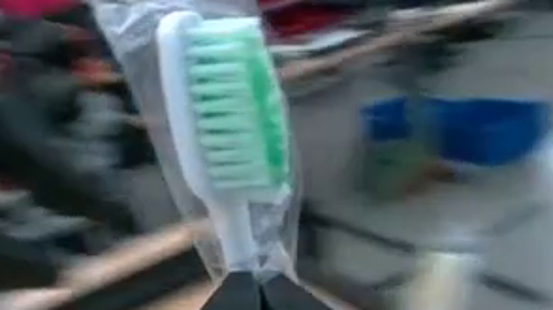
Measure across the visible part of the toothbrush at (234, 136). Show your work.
Physical span ≈ 2.1 cm
Edges: (176, 147), (287, 127)
Apparent span = √((287 − 176)² + (147 − 127)²) = 113 px
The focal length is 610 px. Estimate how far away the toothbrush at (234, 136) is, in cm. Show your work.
Distance = focal length × physical span / apparent span = 610 × 2.1 / 113 = 11.3 cm
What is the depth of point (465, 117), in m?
2.962
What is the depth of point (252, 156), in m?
0.113
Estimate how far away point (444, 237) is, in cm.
234.1
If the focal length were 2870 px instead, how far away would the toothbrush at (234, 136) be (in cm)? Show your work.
Distance = focal length × physical span / apparent span = 2870 × 2.1 / 113 = 53.3 cm
